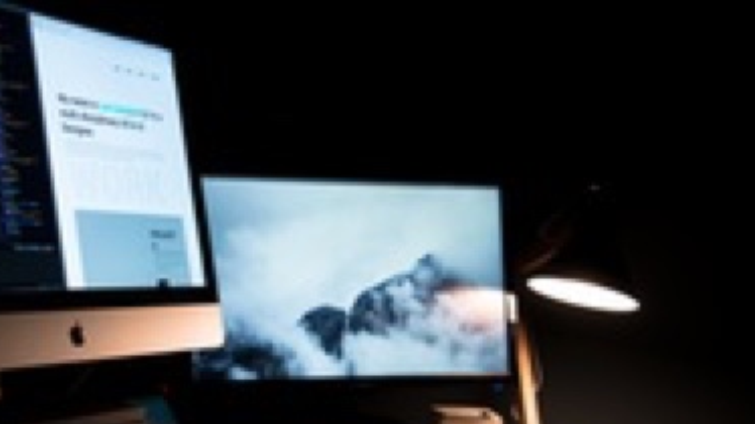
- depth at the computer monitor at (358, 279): 2.39 m
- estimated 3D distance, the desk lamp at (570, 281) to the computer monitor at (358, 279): 0.34 m
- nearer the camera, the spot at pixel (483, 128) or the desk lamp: the desk lamp
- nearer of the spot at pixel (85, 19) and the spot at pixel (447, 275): the spot at pixel (85, 19)
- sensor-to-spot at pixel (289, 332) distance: 2.36 m
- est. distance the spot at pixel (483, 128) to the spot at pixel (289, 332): 0.65 m
